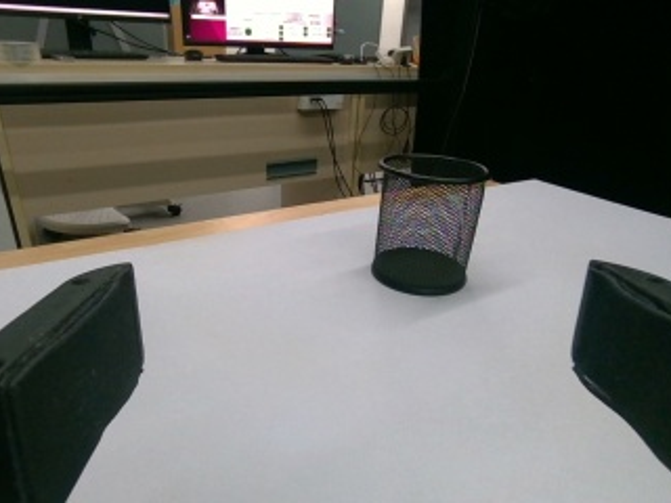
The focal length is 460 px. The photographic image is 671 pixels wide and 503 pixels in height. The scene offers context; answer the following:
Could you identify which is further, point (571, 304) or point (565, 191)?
point (565, 191)

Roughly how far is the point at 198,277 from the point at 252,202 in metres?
2.044

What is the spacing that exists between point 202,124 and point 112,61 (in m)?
0.315

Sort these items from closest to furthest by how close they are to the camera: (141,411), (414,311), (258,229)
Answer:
(141,411)
(414,311)
(258,229)

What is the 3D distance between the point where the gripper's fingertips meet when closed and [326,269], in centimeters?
29.9

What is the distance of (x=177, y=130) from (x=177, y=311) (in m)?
1.223

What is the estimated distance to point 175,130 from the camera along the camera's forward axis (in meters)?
1.411

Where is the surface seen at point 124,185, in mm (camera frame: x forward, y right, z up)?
(1399, -668, 209)

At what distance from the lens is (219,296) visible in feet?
1.171

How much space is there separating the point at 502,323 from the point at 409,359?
0.296 feet

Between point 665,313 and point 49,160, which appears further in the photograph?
point 49,160

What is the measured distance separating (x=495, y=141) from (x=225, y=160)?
94.7 cm

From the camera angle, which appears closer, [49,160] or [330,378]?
[330,378]

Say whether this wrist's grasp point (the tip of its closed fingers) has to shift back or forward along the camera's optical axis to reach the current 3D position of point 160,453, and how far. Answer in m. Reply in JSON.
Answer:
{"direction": "forward", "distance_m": 0.102}

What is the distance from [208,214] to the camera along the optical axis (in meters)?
2.200

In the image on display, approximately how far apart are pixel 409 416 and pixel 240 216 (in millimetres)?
387

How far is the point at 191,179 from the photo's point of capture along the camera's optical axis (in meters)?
1.509

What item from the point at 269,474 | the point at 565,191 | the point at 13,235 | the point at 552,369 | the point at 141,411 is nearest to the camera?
the point at 269,474

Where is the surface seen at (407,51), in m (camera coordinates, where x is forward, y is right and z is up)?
(1.807, 0.282, 0.789)

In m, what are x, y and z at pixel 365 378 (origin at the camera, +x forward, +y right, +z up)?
(0.279, 0.018, -0.077)

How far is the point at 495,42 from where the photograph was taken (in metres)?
1.478

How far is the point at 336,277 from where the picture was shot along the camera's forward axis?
39.9cm

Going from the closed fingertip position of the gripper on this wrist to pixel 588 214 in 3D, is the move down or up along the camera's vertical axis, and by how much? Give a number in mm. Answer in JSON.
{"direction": "up", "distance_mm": 54}

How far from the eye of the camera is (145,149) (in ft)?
4.548

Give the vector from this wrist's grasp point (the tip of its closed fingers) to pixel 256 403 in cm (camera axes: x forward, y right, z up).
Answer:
(13.8, -4.7, -7.8)

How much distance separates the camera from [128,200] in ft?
4.678

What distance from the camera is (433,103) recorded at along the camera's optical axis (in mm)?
1560
